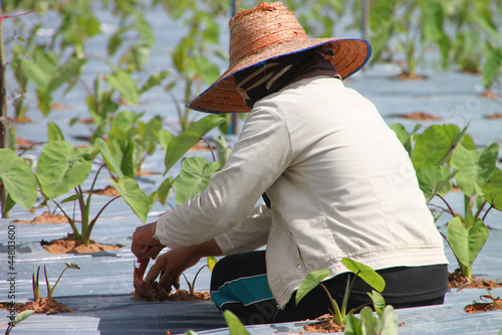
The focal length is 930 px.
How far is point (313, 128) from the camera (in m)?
1.92
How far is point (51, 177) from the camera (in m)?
2.38
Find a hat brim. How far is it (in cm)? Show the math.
Pixel: (234, 101)
Endpoints: (186, 105), (368, 42)
Size in pixels = √((368 - 186)² + (105 - 42)²) = 193 px
Physical size ≈ 47.0 cm
Distance from the camera = focal length · physical size / size in pixels = 930 · 47.0 / 193 = 226.5 cm
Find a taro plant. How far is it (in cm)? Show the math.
Pixel: (341, 309)
Endpoints: (295, 298), (383, 279)
Size in pixels = √((383 - 295)² + (298 - 279)²) = 90 px
Physical size ≈ 17.6 cm
Distance from the camera = focal length · physical size / size in pixels = 930 · 17.6 / 90 = 181.9 cm
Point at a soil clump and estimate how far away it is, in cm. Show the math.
Pixel: (75, 245)
Endpoints: (40, 242), (121, 246)
Size in pixels = √((121 - 40)² + (246 - 242)²) = 81 px
Physical size ≈ 22.2 cm
Distance from the camera = focal length · physical size / size in pixels = 930 · 22.2 / 81 = 254.9 cm
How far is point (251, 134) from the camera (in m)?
1.92
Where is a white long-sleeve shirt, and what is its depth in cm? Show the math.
Pixel: (312, 190)
Endpoints: (160, 218), (419, 188)
Size in pixels = √((419 - 160)² + (218 - 188)²) = 261 px
Physical size ≈ 54.0 cm
Distance from the camera = focal length · physical size / size in pixels = 930 · 54.0 / 261 = 192.4 cm
